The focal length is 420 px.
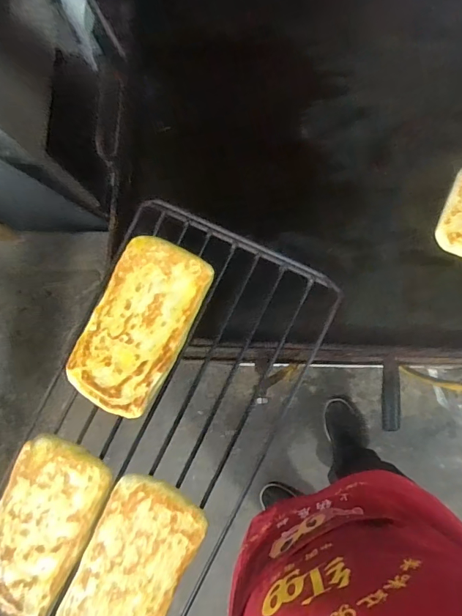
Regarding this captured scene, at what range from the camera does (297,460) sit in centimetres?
124.5

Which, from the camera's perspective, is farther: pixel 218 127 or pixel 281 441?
pixel 281 441

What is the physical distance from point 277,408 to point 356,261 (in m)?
0.88

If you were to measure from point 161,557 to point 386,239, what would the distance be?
0.39 metres

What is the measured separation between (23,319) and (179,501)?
1.33m

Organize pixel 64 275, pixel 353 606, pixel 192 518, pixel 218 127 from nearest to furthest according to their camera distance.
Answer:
pixel 353 606, pixel 192 518, pixel 218 127, pixel 64 275

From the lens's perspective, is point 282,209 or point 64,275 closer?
point 282,209

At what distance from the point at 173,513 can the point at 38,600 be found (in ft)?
0.52

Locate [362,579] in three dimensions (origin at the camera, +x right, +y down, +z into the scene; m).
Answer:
(0.112, 0.232, 0.335)

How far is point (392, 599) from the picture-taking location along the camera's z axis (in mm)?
295

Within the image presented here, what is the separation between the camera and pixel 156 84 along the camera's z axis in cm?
51.1

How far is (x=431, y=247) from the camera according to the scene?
16.73 inches

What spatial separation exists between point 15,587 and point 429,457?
3.571 ft

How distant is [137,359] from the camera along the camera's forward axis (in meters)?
0.43

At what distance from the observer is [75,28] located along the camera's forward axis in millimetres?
1231

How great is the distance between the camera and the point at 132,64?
1.623 ft

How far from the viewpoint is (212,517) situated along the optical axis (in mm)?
1236

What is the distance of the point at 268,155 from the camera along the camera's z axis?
1.878ft

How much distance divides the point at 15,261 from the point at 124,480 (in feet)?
4.31

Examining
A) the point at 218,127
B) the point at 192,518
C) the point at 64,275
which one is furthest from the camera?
the point at 64,275

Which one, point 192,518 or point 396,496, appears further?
point 396,496

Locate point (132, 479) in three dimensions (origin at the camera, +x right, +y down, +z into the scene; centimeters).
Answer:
(-9.5, 16.8, 41.1)

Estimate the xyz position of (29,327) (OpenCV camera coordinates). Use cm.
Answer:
(-70.3, 7.3, 155.9)
